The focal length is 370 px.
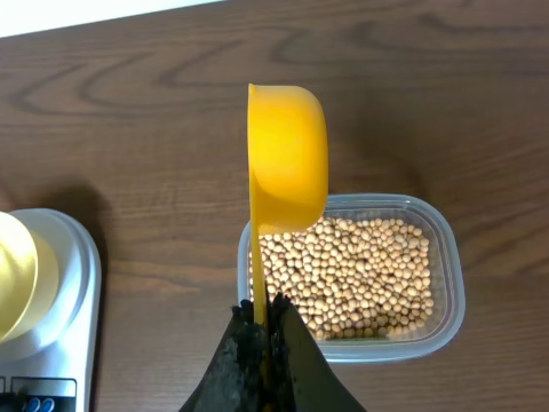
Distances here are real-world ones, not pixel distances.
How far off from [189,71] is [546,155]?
380mm

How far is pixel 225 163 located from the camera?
0.39 m

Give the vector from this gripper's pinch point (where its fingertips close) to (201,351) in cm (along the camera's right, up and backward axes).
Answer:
(-6.2, -10.0, -24.4)

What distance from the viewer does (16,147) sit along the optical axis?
1.402ft

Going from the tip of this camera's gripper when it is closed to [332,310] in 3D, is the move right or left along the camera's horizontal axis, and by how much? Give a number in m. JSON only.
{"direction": "right", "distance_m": 0.049}

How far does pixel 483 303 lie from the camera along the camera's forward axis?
0.33m

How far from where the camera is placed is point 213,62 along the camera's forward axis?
43.1 centimetres

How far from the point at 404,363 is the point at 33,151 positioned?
45.4 cm

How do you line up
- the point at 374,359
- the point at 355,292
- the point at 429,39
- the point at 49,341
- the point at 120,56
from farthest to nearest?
1. the point at 120,56
2. the point at 429,39
3. the point at 49,341
4. the point at 355,292
5. the point at 374,359

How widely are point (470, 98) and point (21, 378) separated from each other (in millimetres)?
513

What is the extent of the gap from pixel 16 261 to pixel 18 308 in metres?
0.04

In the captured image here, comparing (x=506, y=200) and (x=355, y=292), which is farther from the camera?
(x=506, y=200)

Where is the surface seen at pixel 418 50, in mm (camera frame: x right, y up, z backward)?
(155, 168, -408)

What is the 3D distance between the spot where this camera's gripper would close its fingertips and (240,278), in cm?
19.0

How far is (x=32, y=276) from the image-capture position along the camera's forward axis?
0.33 meters

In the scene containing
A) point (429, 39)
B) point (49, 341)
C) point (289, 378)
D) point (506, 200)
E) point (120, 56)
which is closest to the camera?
point (289, 378)

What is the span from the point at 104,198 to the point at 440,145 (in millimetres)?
353

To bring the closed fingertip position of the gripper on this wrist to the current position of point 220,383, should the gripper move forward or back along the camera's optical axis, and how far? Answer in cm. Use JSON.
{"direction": "back", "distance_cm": 3.0}

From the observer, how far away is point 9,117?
1.446 feet

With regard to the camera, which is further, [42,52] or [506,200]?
[42,52]

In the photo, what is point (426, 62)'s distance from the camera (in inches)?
15.89

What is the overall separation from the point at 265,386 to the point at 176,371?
1.013ft

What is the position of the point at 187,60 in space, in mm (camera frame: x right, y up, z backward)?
(-105, 174, -436)

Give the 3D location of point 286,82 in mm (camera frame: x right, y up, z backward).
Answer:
(13, 137, -412)

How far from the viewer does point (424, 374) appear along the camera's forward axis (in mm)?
316

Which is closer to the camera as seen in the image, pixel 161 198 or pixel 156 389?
pixel 156 389

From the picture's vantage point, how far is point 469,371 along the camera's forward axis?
12.32 inches
